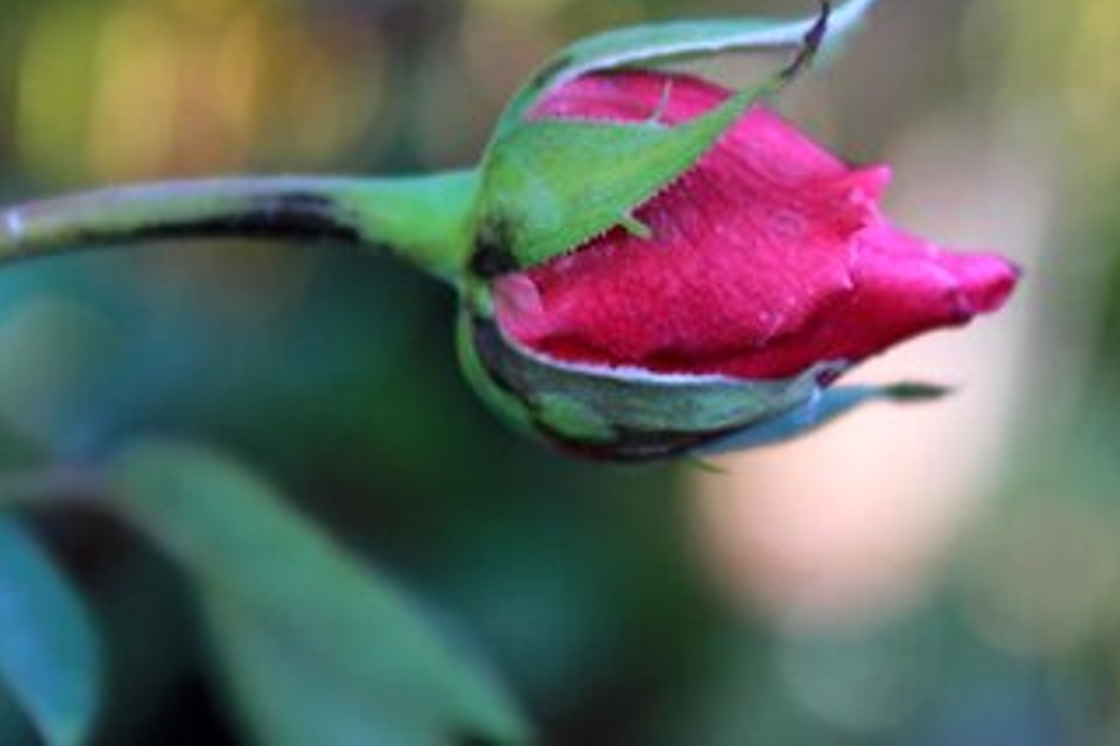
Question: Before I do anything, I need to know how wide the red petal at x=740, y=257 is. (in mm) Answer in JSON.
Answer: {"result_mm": 18}

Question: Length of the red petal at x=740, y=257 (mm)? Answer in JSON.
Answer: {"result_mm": 36}

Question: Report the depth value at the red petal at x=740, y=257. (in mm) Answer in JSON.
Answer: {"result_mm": 267}

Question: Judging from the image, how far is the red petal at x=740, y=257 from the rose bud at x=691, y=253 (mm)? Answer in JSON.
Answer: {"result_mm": 4}

